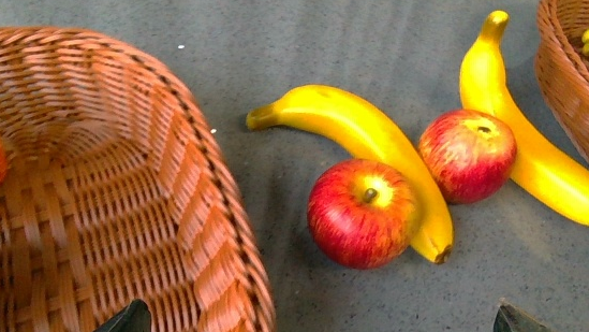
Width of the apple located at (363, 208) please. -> My estimate is 6.8 cm.
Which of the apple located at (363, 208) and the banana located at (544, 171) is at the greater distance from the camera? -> the banana
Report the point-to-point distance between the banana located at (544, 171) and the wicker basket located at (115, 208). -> Roughly 32.3 cm in a straight line.
